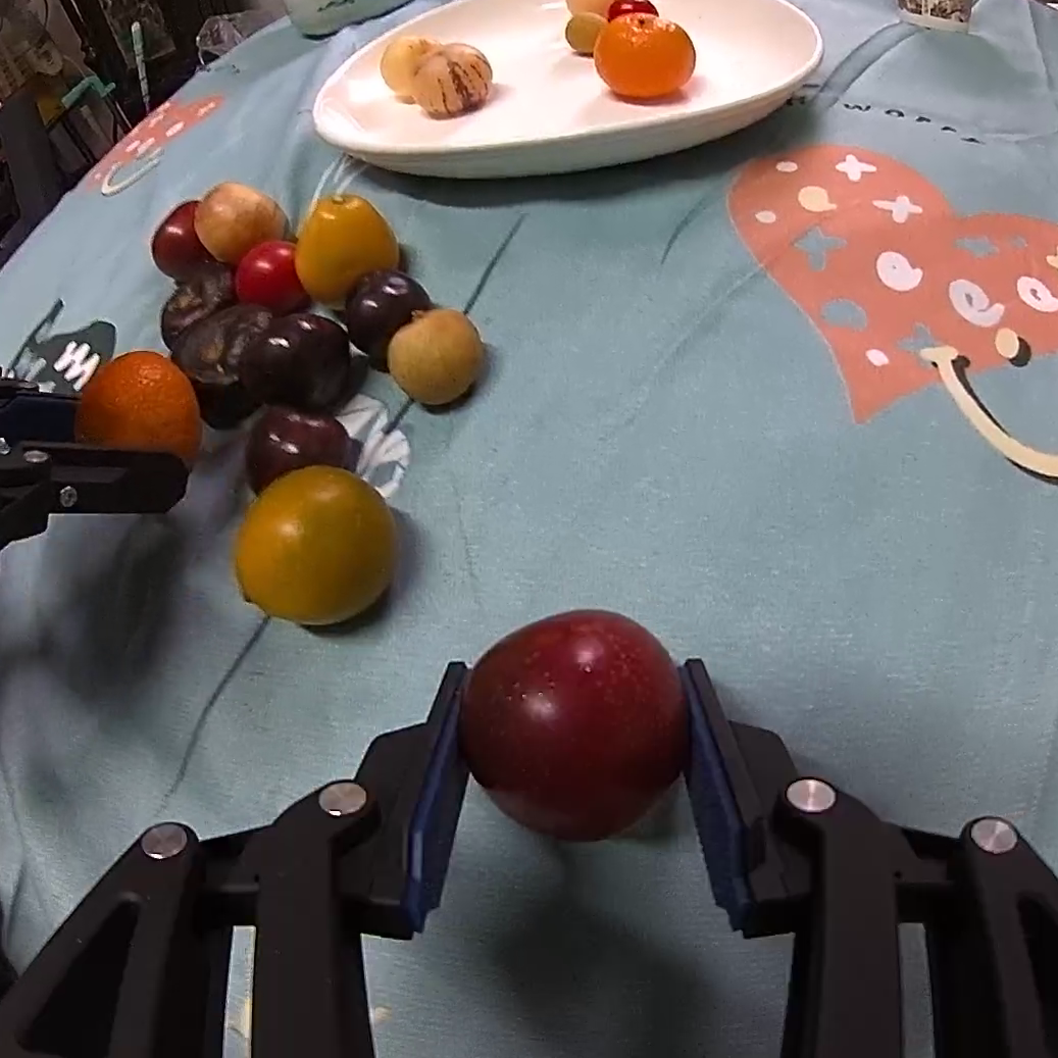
<question>teleop here, will the dark red plum at column 577, row 732 fit between the pads at 3 inches open?</question>
<answer>yes</answer>
<question>farther from camera: the dark red plum at column 577, row 732 or the yellow-orange fruit at column 316, row 542?</question>
<answer>yellow-orange fruit</answer>
